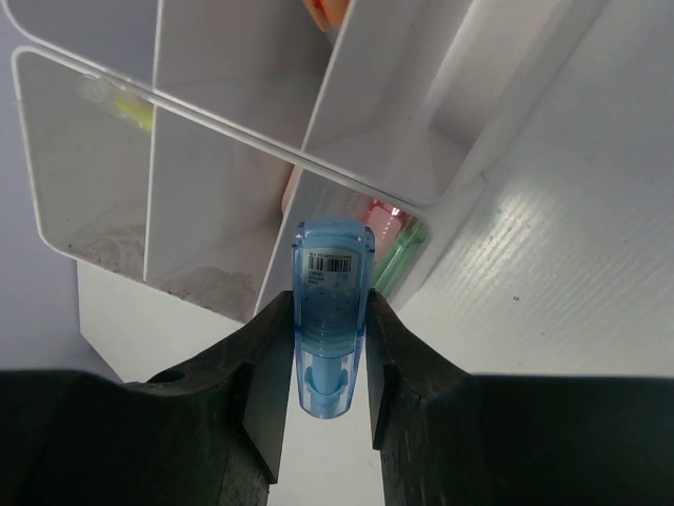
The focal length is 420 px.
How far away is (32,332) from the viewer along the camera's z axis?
54.5 centimetres

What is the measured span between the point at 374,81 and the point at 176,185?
0.091 meters

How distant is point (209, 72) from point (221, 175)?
5.2cm

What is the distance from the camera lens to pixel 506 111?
0.418 feet

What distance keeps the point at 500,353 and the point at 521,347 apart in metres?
0.013

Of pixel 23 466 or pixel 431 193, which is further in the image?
pixel 431 193

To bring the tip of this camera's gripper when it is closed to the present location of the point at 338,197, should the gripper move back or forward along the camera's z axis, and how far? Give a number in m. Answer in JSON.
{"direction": "forward", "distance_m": 0.031}

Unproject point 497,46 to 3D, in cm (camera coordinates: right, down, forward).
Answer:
(6.5, -8.7, 17.6)

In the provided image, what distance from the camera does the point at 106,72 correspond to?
0.138 meters

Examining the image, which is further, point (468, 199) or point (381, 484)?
point (468, 199)

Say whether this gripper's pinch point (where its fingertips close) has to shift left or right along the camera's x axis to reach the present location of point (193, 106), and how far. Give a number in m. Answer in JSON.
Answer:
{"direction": "left", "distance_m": 0.046}

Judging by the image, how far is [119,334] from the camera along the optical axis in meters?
0.533

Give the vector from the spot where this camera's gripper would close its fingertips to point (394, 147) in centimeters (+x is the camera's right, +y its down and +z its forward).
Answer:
(2.6, -6.2, 2.2)

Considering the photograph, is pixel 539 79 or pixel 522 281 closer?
pixel 539 79

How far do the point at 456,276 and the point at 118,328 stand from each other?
18.58 inches

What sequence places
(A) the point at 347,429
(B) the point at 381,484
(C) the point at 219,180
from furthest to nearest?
(A) the point at 347,429 → (C) the point at 219,180 → (B) the point at 381,484

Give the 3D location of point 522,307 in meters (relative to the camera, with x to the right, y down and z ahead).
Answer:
(0.091, 0.030, 0.213)

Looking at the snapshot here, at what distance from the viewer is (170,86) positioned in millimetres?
142

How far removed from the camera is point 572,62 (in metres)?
0.164

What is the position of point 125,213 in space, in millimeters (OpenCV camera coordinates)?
(-115, -19, 214)

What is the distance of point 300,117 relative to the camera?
0.522 ft

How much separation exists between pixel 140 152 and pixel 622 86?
21.3 cm

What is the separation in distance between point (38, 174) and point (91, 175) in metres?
0.021

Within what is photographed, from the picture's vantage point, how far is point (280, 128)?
0.148m

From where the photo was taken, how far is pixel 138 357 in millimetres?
525

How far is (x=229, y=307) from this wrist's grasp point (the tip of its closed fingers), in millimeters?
75

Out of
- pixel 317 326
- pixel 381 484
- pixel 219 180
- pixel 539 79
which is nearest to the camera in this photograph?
pixel 381 484
